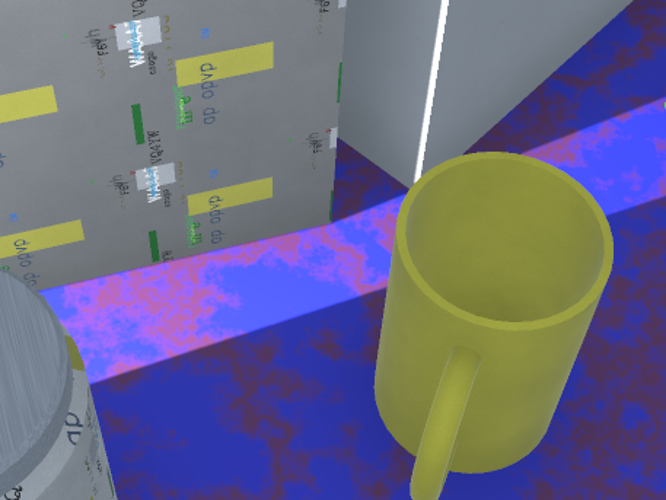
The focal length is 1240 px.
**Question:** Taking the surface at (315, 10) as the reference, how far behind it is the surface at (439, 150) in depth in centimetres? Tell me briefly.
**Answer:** Around 11 cm deeper.

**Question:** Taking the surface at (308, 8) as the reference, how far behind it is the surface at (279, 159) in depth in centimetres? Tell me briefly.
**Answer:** Around 6 cm deeper.

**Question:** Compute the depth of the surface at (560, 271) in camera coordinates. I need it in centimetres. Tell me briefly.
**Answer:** The camera is 44 cm from the surface at (560, 271).

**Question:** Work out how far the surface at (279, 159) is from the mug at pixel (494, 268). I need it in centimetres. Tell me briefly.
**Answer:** 9 cm or so.

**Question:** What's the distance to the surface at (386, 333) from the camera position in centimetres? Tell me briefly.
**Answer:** 43 cm, roughly.

